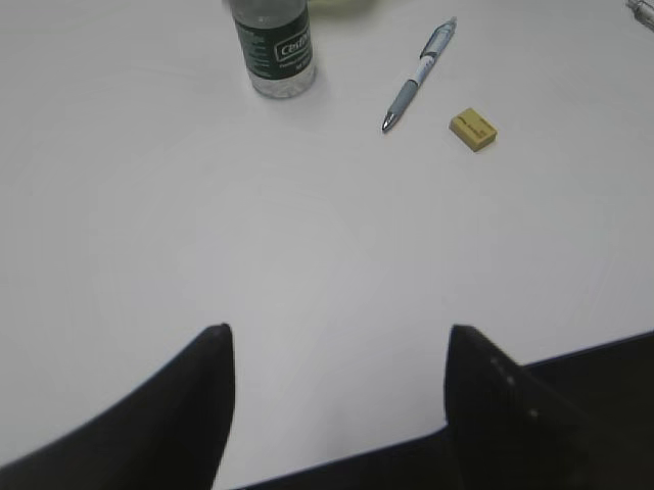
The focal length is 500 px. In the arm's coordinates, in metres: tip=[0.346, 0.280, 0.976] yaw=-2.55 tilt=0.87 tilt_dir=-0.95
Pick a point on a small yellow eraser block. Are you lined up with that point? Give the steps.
Small yellow eraser block: at (468, 125)
Spot straight below the gripper: (344, 452)
Gap right in the image: about 0.102 m
Gap up in the image: about 0.239 m
Image right, in the arm's axes = (cos(yaw), sin(yaw)) = (cos(-2.55), sin(-2.55)) = (-0.830, -0.558)
Image up, in the arm's axes = (-sin(yaw), cos(yaw)) = (0.558, -0.830)
Move = gap right * image right + gap up * image up = 0.102 * (-0.830, -0.558) + 0.239 * (0.558, -0.830) = (0.049, -0.255) m
Target = tip + move = (0.346, 0.280) + (0.049, -0.255) = (0.395, 0.025) m
Length of the move = sqrt(0.049^2 + (-0.255)^2) = 0.260 m
Lined up (within 0.02 m)? 0.260 >= 0.02, so no
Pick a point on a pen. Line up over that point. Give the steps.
Pen: at (444, 33)
Spot straight below the gripper: (344, 452)
Gap right in the image: about 0.093 m
Gap up in the image: about 0.346 m
Image right, in the arm's axes = (cos(yaw), sin(yaw)) = (cos(-2.55), sin(-2.55)) = (-0.830, -0.558)
Image up, in the arm's axes = (-sin(yaw), cos(yaw)) = (0.558, -0.830)
Move = gap right * image right + gap up * image up = 0.093 * (-0.830, -0.558) + 0.346 * (0.558, -0.830) = (0.116, -0.339) m
Target = tip + move = (0.346, 0.280) + (0.116, -0.339) = (0.462, -0.059) m
Length of the move = sqrt(0.116^2 + (-0.339)^2) = 0.358 m
Lined up already (within 0.02 m)? 0.358 >= 0.02, so no
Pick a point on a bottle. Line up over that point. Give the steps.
Bottle: at (271, 26)
Spot straight below the gripper: (344, 452)
Gap right in the image: about -0.051 m
Gap up in the image: about 0.280 m
Image right, in the arm's axes = (cos(yaw), sin(yaw)) = (cos(-2.55), sin(-2.55)) = (-0.830, -0.558)
Image up, in the arm's axes = (-sin(yaw), cos(yaw)) = (0.558, -0.830)
Move = gap right * image right + gap up * image up = -0.051 * (-0.830, -0.558) + 0.280 * (0.558, -0.830) = (0.199, -0.204) m
Target = tip + move = (0.346, 0.280) + (0.199, -0.204) = (0.545, 0.076) m
Length of the move = sqrt(0.199^2 + (-0.204)^2) = 0.285 m
Lined up already (within 0.02 m)? 0.285 >= 0.02, so no
